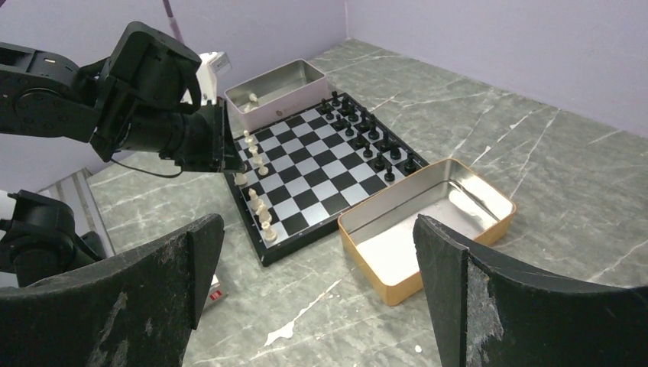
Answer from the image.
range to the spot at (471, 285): 8.9 cm
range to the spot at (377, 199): 43.5 cm
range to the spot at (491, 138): 54.4 cm
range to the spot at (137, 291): 8.5 cm
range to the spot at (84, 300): 6.7 cm
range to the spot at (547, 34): 52.9 cm
